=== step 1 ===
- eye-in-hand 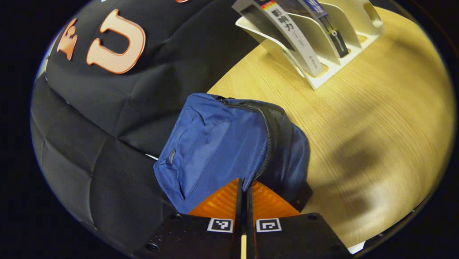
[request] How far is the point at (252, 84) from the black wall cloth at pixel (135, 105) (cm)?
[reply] 56.2 cm
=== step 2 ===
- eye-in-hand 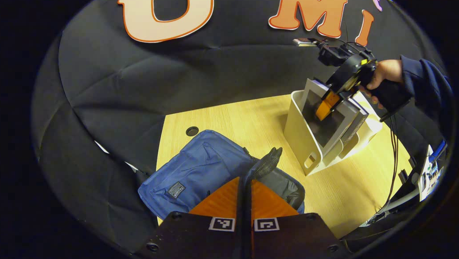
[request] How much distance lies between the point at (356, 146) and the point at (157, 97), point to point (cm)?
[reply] 81.6 cm
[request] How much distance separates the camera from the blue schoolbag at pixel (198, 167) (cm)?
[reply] 34.1 cm
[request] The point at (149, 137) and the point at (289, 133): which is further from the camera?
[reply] the point at (149, 137)
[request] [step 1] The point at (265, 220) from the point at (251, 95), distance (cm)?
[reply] 37.3 cm
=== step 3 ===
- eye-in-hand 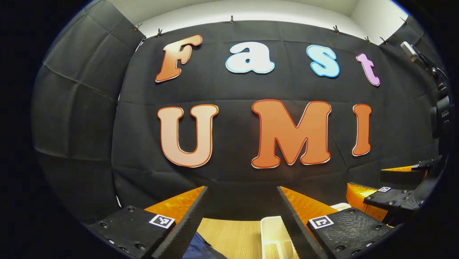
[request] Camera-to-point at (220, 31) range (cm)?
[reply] 63.6 cm
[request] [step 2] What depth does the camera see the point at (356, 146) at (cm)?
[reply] 37.4 cm
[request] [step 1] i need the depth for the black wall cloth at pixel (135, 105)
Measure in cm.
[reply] 58.0 cm
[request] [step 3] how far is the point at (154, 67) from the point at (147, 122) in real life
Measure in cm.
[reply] 36.3 cm
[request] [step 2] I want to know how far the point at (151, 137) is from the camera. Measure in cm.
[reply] 65.7 cm
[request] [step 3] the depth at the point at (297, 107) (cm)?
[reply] 55.8 cm
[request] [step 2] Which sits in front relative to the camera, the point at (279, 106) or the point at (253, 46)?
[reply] the point at (253, 46)
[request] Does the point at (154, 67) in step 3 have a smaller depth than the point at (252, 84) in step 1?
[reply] no
